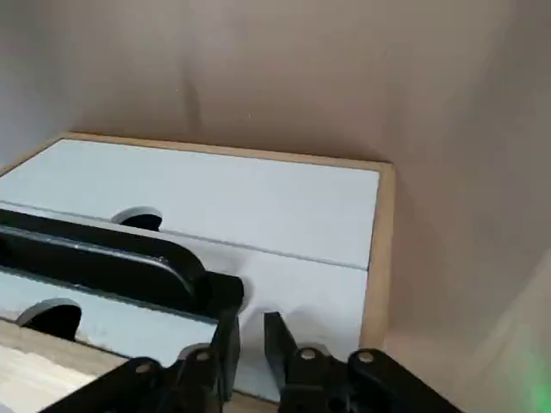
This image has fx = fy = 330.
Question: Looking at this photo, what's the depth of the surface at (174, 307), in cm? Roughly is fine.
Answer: Roughly 18 cm.

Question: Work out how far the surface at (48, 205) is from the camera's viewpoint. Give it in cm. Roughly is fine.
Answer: Roughly 25 cm.

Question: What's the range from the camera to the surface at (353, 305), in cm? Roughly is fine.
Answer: Roughly 17 cm.

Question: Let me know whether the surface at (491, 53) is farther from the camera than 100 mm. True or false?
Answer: True.

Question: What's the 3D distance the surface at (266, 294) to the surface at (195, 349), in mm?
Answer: Roughly 72 mm.

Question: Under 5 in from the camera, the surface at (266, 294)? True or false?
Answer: False.

